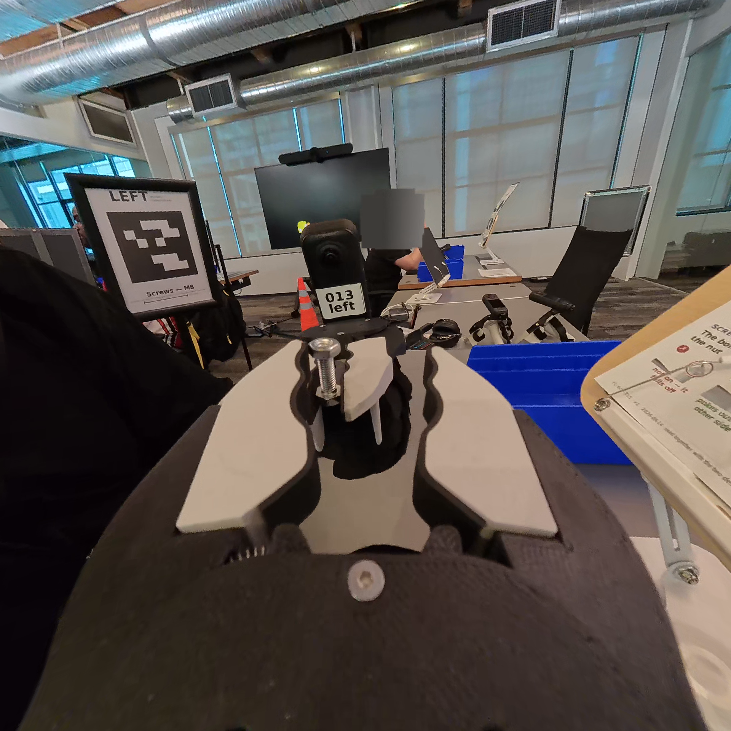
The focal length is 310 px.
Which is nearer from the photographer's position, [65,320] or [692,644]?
[692,644]

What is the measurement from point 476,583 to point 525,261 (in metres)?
5.55

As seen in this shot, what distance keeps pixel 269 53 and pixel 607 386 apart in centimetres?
544.0

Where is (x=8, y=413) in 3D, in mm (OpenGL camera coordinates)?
(-295, -40, -253)

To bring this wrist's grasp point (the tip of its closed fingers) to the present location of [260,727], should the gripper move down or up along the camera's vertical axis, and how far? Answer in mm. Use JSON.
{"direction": "down", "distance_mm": 51}

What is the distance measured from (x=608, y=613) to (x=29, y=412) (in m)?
0.39

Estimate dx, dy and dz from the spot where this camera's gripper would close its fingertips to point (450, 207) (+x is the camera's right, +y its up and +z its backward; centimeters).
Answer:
(131.0, 241.8, -455.8)

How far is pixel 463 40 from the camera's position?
334.5 cm

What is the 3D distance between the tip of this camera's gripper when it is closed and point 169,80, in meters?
6.28

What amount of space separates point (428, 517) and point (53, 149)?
6560 mm

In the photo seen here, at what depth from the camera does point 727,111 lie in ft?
11.92

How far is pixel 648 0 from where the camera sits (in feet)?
9.87

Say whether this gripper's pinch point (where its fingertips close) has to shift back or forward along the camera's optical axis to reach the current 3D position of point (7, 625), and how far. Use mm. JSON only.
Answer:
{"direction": "forward", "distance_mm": 80}

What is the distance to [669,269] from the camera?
168.69 inches

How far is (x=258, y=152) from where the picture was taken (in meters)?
4.84

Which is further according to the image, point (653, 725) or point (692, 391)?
point (692, 391)

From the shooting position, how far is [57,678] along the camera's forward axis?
43 millimetres

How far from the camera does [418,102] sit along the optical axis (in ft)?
13.83

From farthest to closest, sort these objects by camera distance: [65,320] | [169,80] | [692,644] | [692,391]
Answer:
[169,80] → [65,320] → [692,644] → [692,391]

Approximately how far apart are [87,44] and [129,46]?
43.7 cm

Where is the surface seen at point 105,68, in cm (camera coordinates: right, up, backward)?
(-257.5, 294.5, -304.0)

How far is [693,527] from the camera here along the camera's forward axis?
171 millimetres

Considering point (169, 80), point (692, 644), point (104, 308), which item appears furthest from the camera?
point (169, 80)

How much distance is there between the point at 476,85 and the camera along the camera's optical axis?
13.265ft

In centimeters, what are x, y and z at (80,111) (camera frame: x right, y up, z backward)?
(-378.5, 337.1, -406.9)

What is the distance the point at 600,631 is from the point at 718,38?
565.2 cm

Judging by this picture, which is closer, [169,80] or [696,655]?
[696,655]
